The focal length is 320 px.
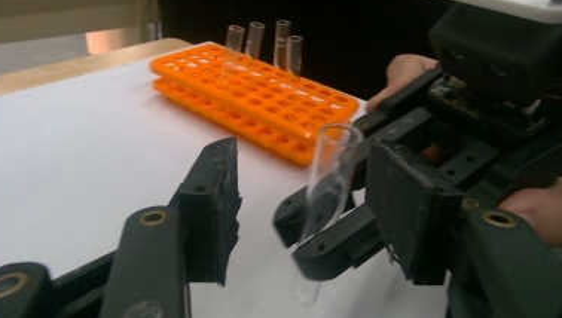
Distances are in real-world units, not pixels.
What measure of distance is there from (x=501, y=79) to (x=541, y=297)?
11.0cm

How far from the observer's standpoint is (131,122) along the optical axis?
36.4 cm

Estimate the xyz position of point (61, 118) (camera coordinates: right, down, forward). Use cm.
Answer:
(-24.3, -4.5, 34.6)

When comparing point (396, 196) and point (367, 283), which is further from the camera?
point (367, 283)

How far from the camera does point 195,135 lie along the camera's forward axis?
0.365 metres

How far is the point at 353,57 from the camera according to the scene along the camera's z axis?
1120mm

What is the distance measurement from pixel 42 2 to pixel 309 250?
175.1 centimetres

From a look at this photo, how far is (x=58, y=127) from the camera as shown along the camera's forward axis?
0.332 meters

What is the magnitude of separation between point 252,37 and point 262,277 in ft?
0.839

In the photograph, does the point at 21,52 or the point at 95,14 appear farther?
the point at 21,52

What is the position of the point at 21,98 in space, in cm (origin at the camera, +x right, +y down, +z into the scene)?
(-30.3, -7.0, 36.2)

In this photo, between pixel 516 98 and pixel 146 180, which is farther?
pixel 146 180

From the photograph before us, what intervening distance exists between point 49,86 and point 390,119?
423 millimetres

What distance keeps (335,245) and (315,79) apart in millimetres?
1174

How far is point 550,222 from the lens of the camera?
0.400ft

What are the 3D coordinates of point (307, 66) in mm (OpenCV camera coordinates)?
(99, -357, 1242)

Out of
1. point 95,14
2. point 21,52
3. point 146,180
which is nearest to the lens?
point 146,180

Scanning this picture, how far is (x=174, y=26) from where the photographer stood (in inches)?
55.89

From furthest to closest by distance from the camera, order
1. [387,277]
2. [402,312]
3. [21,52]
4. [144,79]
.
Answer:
[21,52] > [144,79] > [387,277] > [402,312]

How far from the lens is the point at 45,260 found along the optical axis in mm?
212

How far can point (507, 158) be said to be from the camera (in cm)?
13.0

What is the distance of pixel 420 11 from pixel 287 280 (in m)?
0.977

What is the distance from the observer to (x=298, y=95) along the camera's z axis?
38.2 centimetres
